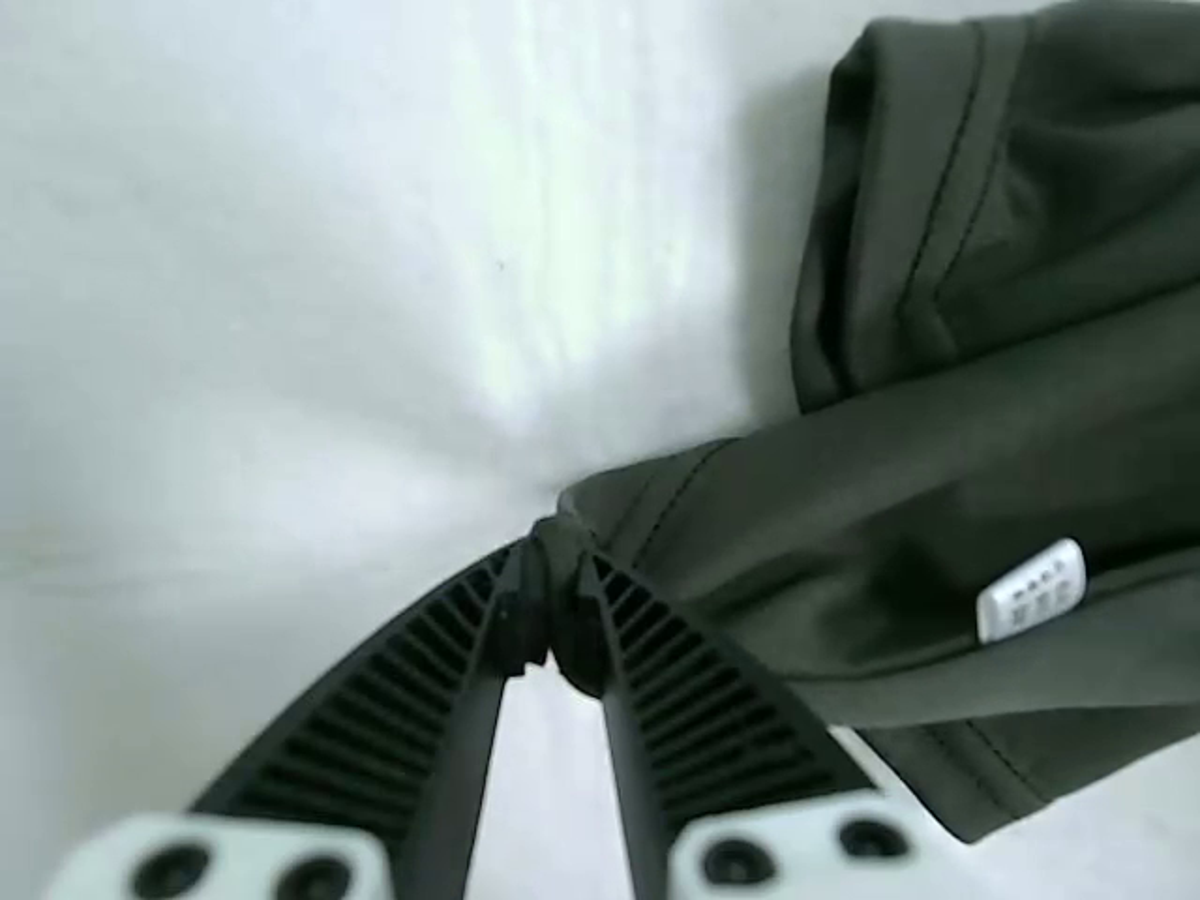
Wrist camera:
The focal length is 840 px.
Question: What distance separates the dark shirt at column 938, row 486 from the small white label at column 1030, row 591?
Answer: Roughly 2.5 centimetres in a straight line.

